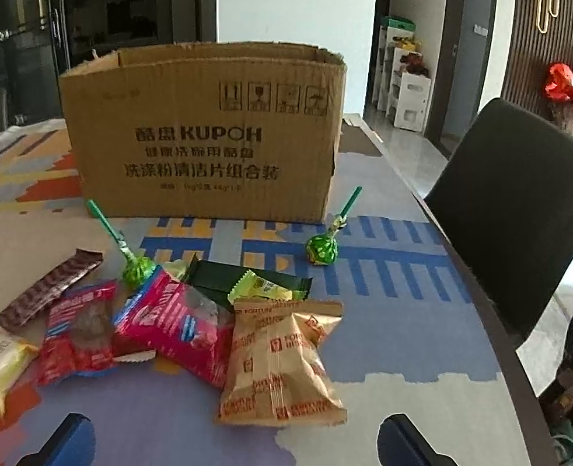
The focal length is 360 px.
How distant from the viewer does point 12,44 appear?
126.3cm

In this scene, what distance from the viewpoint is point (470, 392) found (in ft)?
0.65

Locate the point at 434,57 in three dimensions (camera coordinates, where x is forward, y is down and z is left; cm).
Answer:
(309.1, -181.2, -149.8)

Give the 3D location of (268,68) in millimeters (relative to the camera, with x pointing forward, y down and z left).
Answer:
(249, -124, 9)

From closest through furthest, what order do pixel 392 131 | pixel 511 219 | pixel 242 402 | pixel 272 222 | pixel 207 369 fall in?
pixel 242 402, pixel 207 369, pixel 272 222, pixel 511 219, pixel 392 131

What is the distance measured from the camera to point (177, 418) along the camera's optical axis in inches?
6.60

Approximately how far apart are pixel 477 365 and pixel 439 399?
49mm

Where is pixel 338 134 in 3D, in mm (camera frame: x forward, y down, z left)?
(287, -82, -43)

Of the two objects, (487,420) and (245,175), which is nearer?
(487,420)

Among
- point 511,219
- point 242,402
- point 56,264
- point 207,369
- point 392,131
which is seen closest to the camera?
point 242,402

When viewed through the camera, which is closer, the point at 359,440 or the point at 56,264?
the point at 359,440

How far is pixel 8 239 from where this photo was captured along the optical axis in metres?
0.29

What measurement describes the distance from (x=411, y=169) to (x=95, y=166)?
2590 mm

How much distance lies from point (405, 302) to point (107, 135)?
278mm

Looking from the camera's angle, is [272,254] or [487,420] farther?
[272,254]

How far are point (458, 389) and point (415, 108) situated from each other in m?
3.67

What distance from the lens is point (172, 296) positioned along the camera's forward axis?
196 mm

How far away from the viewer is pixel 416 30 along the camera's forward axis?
11.183ft

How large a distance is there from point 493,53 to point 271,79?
8.717ft

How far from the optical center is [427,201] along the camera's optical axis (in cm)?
85.8

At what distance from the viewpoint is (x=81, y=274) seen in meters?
0.24

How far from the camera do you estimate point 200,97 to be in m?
0.26

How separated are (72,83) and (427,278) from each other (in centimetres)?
33.8
